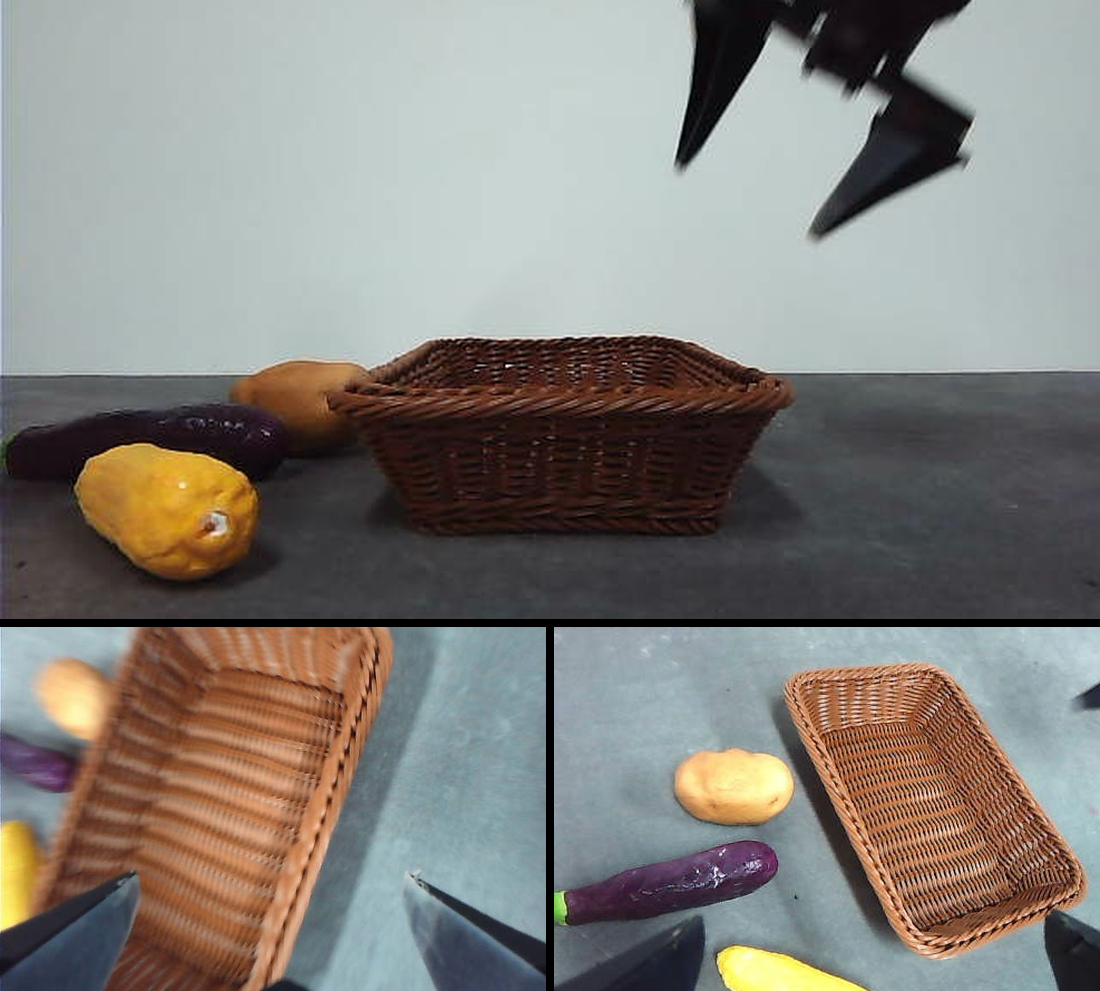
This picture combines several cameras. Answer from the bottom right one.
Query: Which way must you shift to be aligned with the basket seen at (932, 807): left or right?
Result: right
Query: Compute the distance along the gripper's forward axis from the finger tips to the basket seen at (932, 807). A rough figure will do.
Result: around 0.37 m
